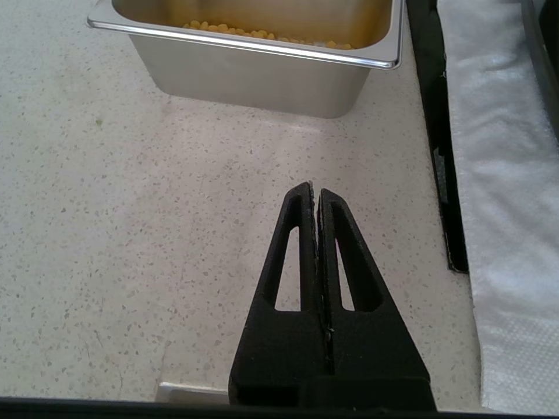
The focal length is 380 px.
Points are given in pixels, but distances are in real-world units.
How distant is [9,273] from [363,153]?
28.3cm

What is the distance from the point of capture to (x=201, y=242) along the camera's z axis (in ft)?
0.918

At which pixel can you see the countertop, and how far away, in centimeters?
(46, 233), 28.3 centimeters

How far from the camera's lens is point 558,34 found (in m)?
0.302

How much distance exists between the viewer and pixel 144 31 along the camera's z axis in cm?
26.2

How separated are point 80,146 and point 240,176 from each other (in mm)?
140

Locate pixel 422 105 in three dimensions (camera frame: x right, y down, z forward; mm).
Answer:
(125, -91, 333)

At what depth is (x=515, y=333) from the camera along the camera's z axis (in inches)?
9.82

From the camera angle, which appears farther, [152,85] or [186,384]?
[152,85]

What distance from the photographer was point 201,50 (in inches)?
10.83

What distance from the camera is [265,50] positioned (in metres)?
0.255

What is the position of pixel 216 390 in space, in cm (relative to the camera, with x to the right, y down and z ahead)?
(-3.9, 11.4, 23.6)

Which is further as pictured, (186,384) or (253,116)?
(253,116)

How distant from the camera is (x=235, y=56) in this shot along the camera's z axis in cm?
27.3

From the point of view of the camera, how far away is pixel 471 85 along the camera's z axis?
1.105ft

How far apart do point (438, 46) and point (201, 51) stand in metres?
0.237

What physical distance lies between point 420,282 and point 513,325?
6.4 cm
